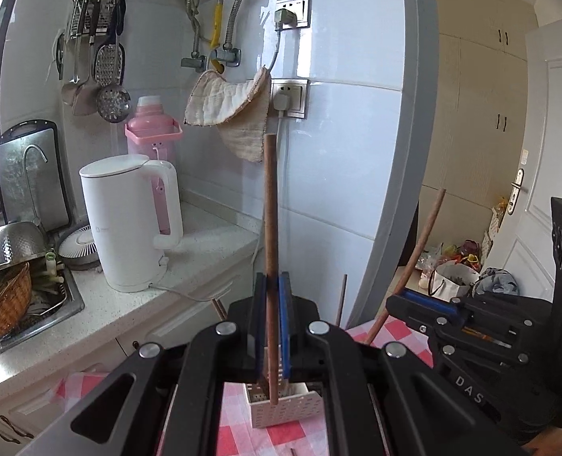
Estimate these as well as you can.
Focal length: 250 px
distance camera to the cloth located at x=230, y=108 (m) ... 0.464
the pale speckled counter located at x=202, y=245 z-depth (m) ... 0.605
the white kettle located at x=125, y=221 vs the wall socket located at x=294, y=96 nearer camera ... white kettle
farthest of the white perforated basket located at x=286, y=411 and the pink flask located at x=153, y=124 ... pink flask
